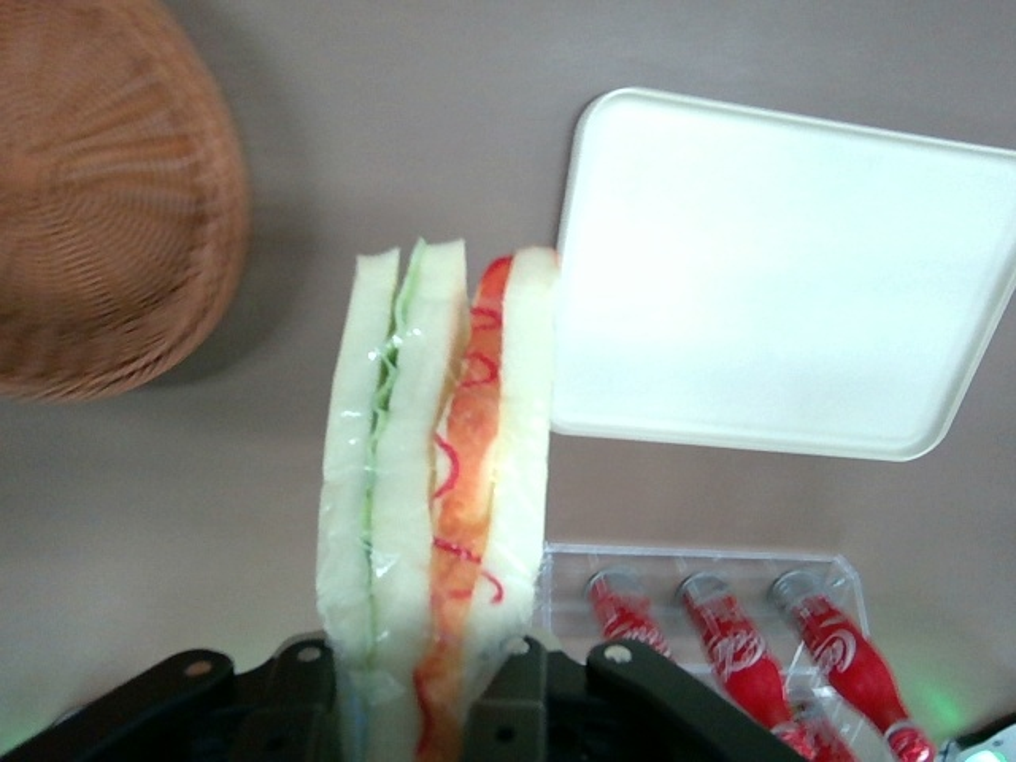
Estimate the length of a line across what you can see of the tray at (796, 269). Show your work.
Actual span ≈ 27.5 cm
Opposite edges: (771, 450), (798, 116)
Span in pixels = √((798 - 771)² + (450 - 116)²) = 335 px
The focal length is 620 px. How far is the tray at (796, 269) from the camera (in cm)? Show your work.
Depth = focal length · actual span / span in pixels = 620 · 27.5 / 335 = 50.9 cm
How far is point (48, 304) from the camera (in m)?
0.44
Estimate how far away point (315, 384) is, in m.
0.50
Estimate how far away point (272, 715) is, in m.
0.09
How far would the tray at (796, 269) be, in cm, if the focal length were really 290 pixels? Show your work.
Depth = focal length · actual span / span in pixels = 290 · 27.5 / 335 = 23.8 cm
